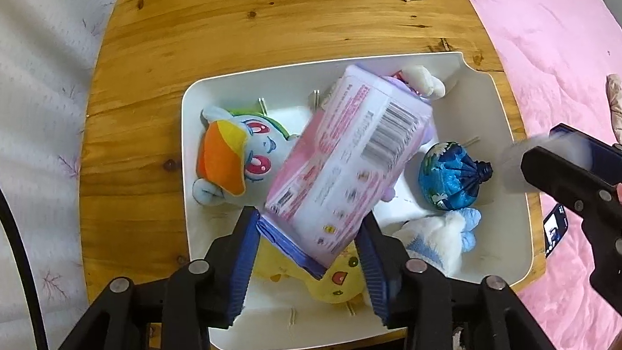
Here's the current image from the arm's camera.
Prompt: Which horizontal direction in the frame leads the white-and-blue plush at pixel (x=441, y=239) to the yellow plush at pixel (x=334, y=278)?
(A) left
(B) right
Response: A

Prompt: Which way must the pink-and-white pack move to reach the blue wrapped ball, left or right?
(A) left
(B) right
Response: B

Prompt: Does sliding the white bin at pixel (x=492, y=233) across to the pink-and-white pack bring it closer to the camera or take it farther from the camera?
(A) closer
(B) farther
Response: A

Prompt: The white bin at pixel (x=492, y=233): which way does the yellow plush at pixel (x=334, y=278) have to move to get there, right or left?
(A) right
(B) left
Response: A

Prompt: Is the pink-and-white pack less than 2 centimetres in width?
(A) Yes
(B) No
Response: B

Prompt: In the picture, would the pink-and-white pack be moved right or left to get to the blue pony plush at pixel (x=234, y=155)?
(A) left
(B) right
Response: A

Prompt: In terms of distance from the camera, is the blue pony plush at pixel (x=234, y=155) closer or farther than the pink-and-white pack?
(A) closer
(B) farther
Response: B

Prompt: The pink-and-white pack stays put while the yellow plush at pixel (x=334, y=278) is moved to it. Is that move closer to the camera or farther from the camera?
(A) closer
(B) farther
Response: A

